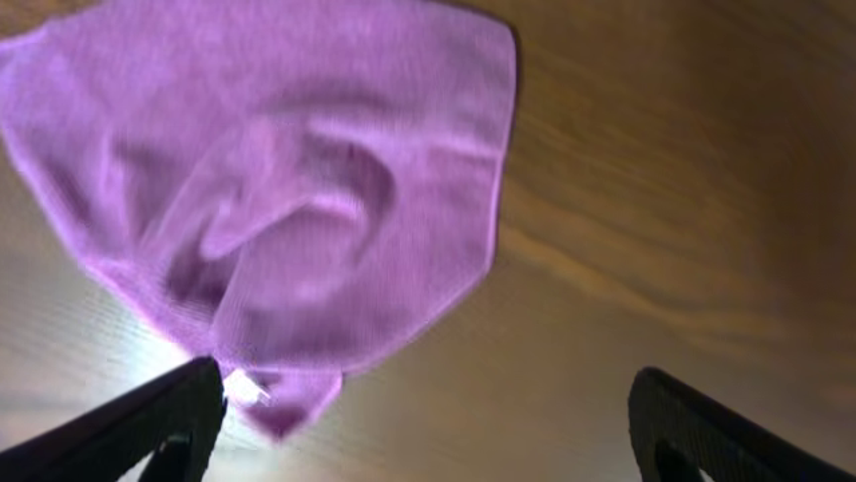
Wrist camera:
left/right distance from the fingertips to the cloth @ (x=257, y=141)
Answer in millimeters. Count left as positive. +99
